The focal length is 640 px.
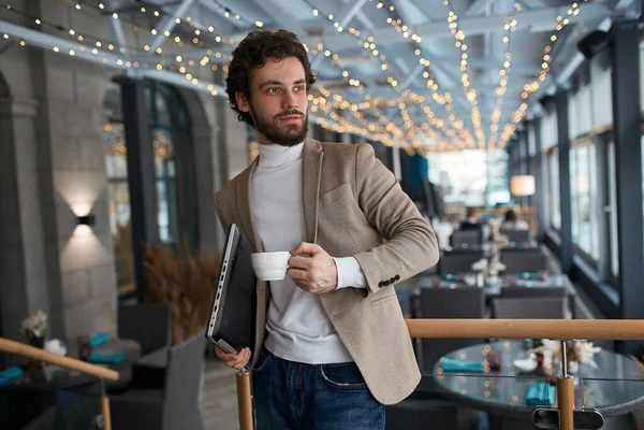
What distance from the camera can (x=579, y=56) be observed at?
8773mm

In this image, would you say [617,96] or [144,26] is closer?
[617,96]

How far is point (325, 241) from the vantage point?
1.49 metres

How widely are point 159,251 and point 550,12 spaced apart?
4.33 m

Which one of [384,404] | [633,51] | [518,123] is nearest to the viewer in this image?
[384,404]

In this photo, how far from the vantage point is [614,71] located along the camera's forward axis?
5664 millimetres

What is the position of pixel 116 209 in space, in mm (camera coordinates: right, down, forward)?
(-2526, -73, 7875)

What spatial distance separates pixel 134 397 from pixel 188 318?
6.68 feet

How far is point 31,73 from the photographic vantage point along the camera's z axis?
6.25 m

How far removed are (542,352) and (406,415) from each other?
150 centimetres

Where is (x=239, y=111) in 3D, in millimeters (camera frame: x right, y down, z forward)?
(-213, -269, 1665)

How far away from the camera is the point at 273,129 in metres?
1.53

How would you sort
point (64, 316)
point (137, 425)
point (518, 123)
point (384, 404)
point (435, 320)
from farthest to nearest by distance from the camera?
point (518, 123), point (64, 316), point (137, 425), point (435, 320), point (384, 404)

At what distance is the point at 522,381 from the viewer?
1.84m

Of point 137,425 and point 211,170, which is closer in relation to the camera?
point 137,425

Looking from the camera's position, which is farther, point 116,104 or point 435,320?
point 116,104

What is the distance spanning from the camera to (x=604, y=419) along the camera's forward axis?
1703 mm

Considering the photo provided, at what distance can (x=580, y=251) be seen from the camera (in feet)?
38.6

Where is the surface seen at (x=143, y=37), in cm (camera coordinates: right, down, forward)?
(-217, -216, 779)

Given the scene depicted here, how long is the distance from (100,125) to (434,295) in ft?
14.0

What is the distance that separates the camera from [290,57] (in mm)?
1516

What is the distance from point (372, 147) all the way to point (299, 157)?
0.18 m

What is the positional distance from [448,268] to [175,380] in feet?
14.0
